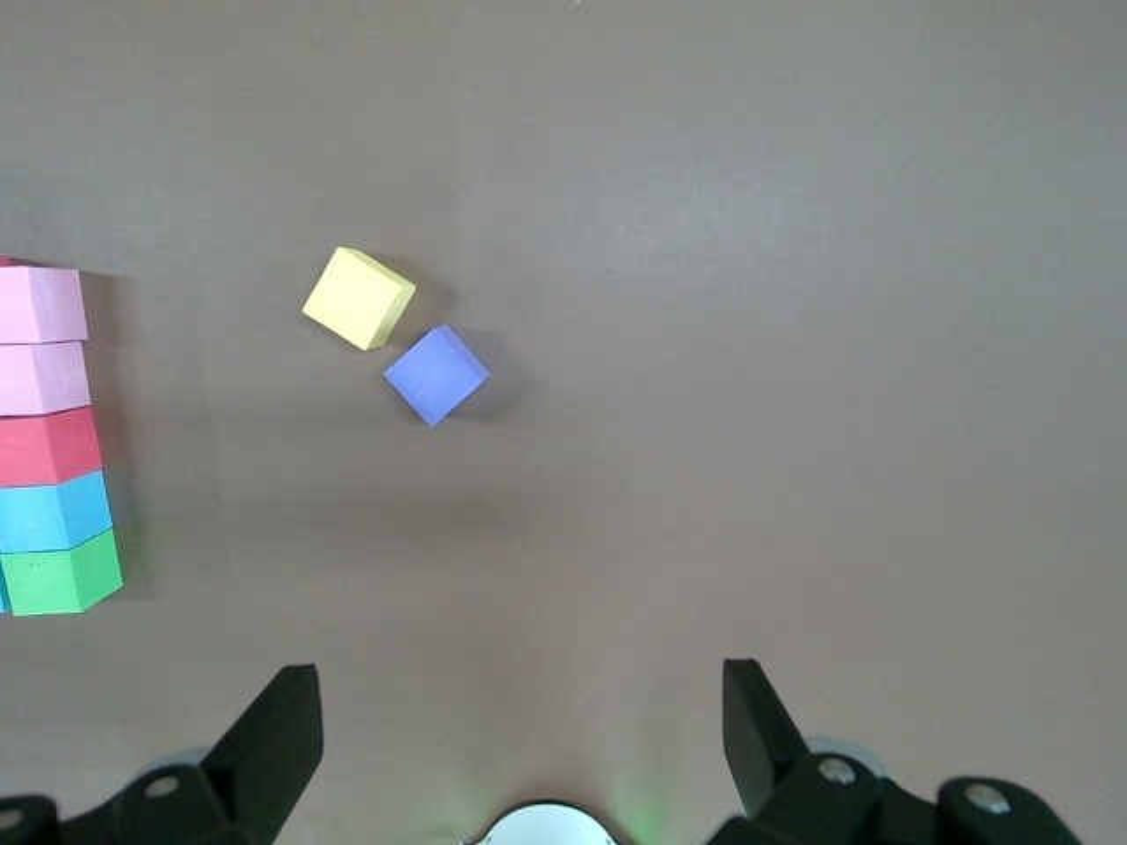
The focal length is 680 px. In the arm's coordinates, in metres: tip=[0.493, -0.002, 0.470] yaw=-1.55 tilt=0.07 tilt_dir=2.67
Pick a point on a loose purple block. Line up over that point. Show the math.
Loose purple block: pixel (435, 374)
Where the gripper would land: (566, 400)
Error right in the picture ≈ -0.106 m
Error up in the picture ≈ 0.032 m
Picture right, in the arm's axes = (cos(yaw), sin(yaw)) = (cos(-1.55), sin(-1.55)) = (0.021, -1.000)
Picture up, in the arm's axes = (-sin(yaw), cos(yaw)) = (1.000, 0.021)
Move = error right × picture right + error up × picture up = -0.106 × (0.021, -1.000) + 0.032 × (1.000, 0.021) = (0.030, 0.107) m
Target = tip + move = (0.493, -0.002) + (0.030, 0.107) = (0.523, 0.105) m
Length of the move = √(0.030² + 0.107²) = 0.111 m
Lined up before the move (within 0.02 m)? 0.111 ≥ 0.02, so no
